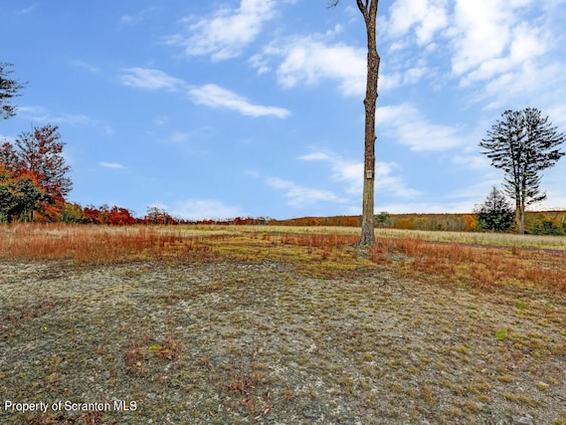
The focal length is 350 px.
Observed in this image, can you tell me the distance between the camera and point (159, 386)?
3.53 meters

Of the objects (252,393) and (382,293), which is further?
(382,293)

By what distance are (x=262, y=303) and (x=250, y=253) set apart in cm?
473

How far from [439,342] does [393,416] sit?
2.08 meters

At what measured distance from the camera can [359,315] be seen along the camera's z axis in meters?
5.74

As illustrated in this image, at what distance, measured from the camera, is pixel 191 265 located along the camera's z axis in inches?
352

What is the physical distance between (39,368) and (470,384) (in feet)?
16.1

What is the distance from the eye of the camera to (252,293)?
21.6ft

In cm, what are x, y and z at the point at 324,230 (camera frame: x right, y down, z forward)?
(346, 149, 2875)

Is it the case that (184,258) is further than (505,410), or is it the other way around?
(184,258)

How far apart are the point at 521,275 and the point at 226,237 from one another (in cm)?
1144

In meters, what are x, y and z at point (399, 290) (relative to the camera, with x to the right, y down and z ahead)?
(2.47, 1.65, 7.37)

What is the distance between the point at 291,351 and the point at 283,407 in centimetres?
106

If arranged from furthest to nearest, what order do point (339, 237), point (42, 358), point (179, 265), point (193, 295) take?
1. point (339, 237)
2. point (179, 265)
3. point (193, 295)
4. point (42, 358)

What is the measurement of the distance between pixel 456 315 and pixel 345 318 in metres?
2.16

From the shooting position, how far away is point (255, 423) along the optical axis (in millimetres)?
3028

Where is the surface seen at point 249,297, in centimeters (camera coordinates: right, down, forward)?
(-62, 154, 633)

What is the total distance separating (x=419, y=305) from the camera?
21.3 ft

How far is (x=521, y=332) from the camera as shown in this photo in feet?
18.5

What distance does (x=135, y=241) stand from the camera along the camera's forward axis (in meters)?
12.2

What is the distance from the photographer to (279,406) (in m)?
3.26

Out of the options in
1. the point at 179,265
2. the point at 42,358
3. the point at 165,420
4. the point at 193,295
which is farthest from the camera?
the point at 179,265

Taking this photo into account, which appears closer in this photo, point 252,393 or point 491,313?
point 252,393
